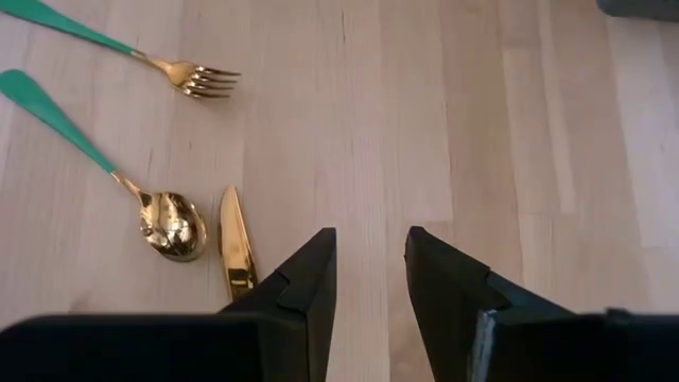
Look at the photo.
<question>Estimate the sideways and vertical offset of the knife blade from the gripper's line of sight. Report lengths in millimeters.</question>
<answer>Left: 74 millimetres, down: 54 millimetres.</answer>
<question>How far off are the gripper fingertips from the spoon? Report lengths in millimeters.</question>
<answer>137 millimetres.</answer>
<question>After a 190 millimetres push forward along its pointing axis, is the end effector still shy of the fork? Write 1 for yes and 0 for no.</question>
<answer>0</answer>
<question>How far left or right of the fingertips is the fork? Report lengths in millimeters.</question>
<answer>Left: 109 millimetres.</answer>
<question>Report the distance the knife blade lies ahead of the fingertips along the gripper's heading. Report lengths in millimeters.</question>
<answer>87 millimetres.</answer>
